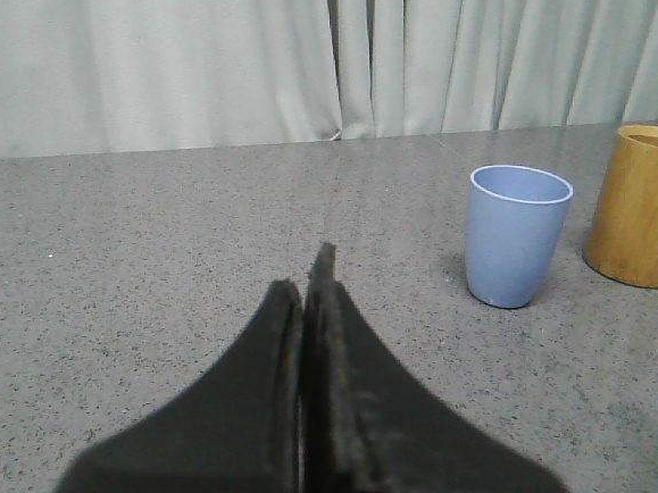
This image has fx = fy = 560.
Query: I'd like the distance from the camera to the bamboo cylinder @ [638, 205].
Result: 0.483 m
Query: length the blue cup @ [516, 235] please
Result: 0.121 m
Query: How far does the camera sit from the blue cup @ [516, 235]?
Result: 0.432 m
